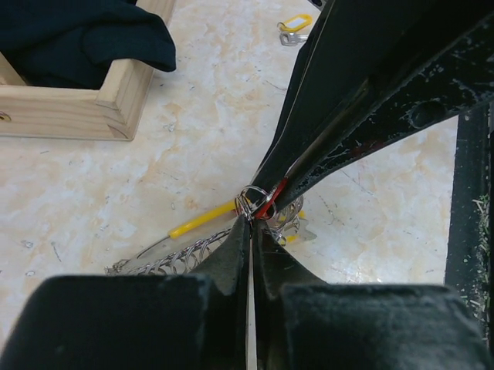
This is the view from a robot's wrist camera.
Assuming the fingertips can cover 0.6 m in a straight line, is the yellow tag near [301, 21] too far for them to reach?
[A] No [B] Yes
A
Based on the image, should the gripper go left or right to approach the silver key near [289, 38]?
[A] right [B] left
A
